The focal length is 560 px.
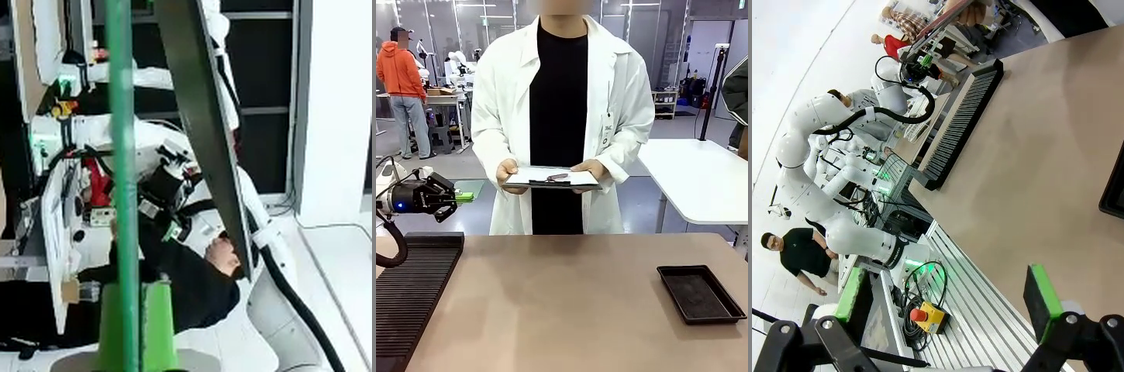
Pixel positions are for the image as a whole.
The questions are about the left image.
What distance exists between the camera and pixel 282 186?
5576 mm

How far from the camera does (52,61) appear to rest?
2.312 metres

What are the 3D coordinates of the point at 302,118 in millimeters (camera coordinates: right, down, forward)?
(1060, -597, 5011)

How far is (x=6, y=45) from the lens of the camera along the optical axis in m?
1.713

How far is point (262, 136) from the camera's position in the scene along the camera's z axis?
17.385 ft

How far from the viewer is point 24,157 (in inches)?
72.87

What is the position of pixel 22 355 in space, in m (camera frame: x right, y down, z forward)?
(-0.284, 0.302, 0.939)

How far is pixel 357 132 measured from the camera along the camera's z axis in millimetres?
5040

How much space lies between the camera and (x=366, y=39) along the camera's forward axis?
4.626 metres

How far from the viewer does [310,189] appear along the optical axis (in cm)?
525.7

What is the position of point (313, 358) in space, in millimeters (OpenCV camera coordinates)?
(236, 315, 983)

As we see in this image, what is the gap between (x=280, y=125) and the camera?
524.8cm
